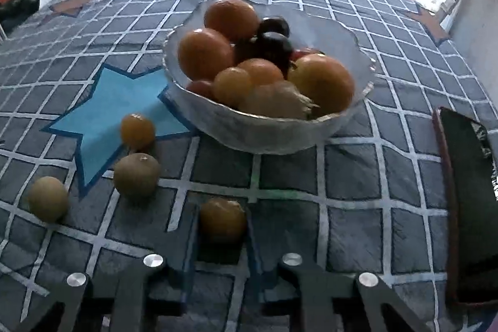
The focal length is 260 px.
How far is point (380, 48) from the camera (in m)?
0.217
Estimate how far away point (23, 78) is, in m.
0.224
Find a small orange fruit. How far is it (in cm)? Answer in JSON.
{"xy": [223, 219], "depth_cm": 11.1}
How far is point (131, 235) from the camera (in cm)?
12.5
